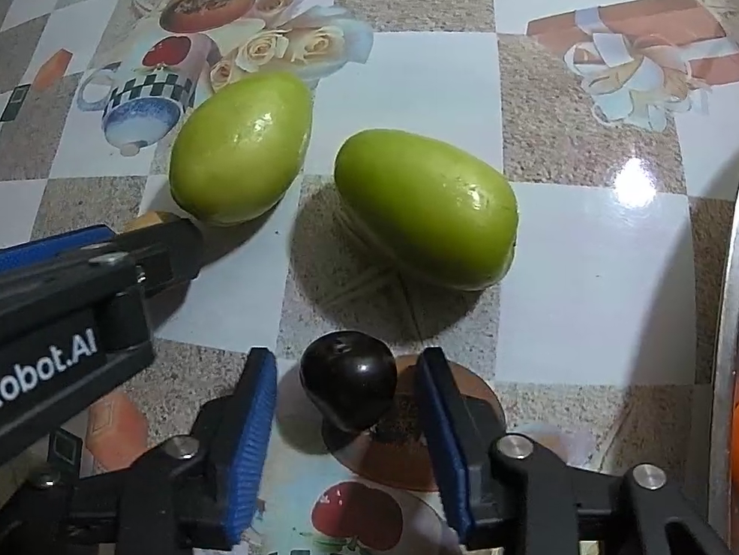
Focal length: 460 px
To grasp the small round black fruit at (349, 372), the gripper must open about 2.4 centimetres.
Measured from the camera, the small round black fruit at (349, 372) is 11.2 centimetres away.
